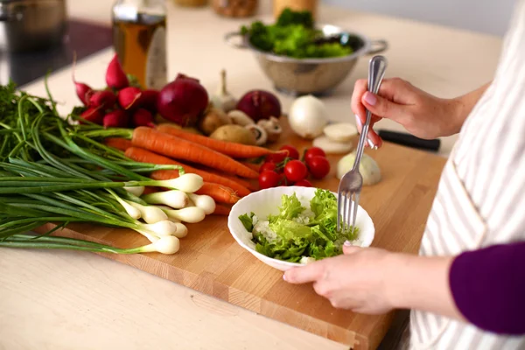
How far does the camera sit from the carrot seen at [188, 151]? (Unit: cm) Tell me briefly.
111.8 centimetres, roughly.

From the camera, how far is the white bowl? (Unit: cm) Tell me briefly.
About 104.4 centimetres.

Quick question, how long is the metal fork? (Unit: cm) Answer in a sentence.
It's about 19.0 centimetres long.

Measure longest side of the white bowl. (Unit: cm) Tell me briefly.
Around 16.0 centimetres, longest side.

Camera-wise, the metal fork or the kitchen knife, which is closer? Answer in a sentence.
The metal fork is nearer the lens.

